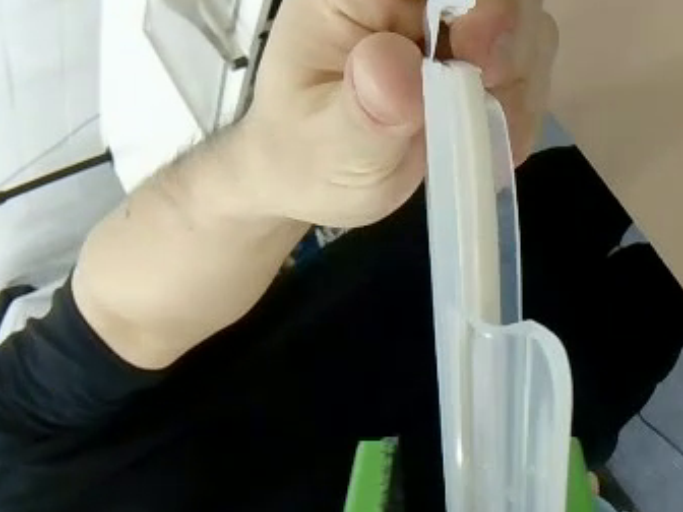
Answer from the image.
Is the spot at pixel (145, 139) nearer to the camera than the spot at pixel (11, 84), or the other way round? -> spot at pixel (145, 139)
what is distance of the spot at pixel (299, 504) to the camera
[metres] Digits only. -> 0.56
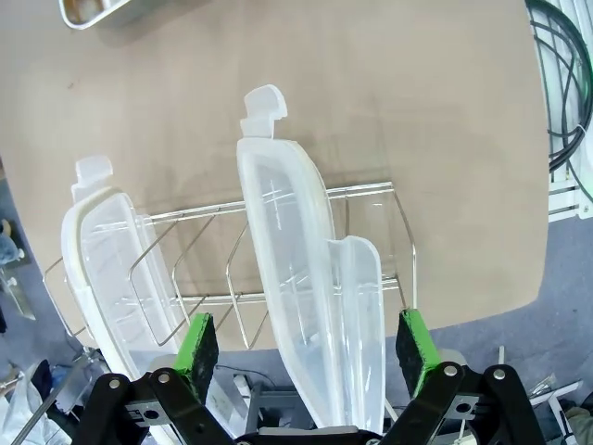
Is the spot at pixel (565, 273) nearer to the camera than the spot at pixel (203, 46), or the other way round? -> spot at pixel (203, 46)
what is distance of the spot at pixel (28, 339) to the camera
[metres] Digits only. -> 1.90
